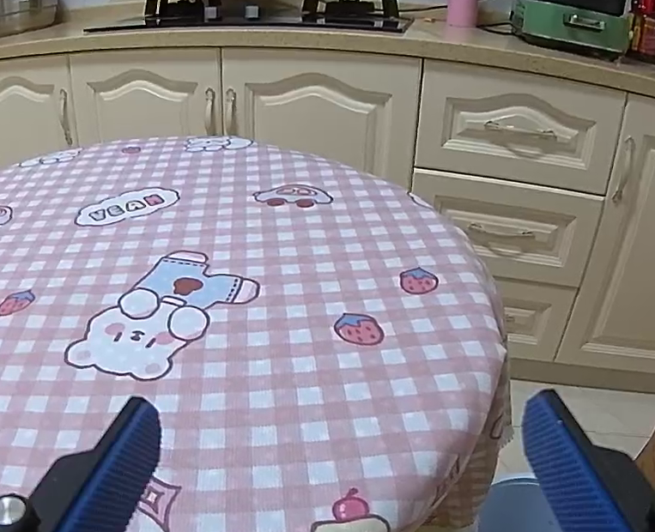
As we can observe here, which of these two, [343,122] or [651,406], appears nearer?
[343,122]

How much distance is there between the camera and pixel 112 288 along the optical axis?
33.5 cm

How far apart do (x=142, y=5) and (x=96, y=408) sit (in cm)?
163.5

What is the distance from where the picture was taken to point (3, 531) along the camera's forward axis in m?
0.065

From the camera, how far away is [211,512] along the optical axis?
197mm

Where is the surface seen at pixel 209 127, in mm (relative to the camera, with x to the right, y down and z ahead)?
(-251, -291, 1071)

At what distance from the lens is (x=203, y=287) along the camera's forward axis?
1.114 ft

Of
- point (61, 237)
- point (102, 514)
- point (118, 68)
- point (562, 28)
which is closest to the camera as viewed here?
point (102, 514)

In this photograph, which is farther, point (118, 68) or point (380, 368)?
point (118, 68)

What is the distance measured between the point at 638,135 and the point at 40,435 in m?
1.051

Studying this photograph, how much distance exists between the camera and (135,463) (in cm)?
10.2

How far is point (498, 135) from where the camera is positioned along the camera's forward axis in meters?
0.959

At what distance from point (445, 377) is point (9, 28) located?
5.736ft

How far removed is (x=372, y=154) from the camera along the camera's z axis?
103.9 cm

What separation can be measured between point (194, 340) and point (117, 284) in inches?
3.39

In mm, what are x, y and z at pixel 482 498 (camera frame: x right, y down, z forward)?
(141, 215, 439)

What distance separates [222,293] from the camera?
33.3cm
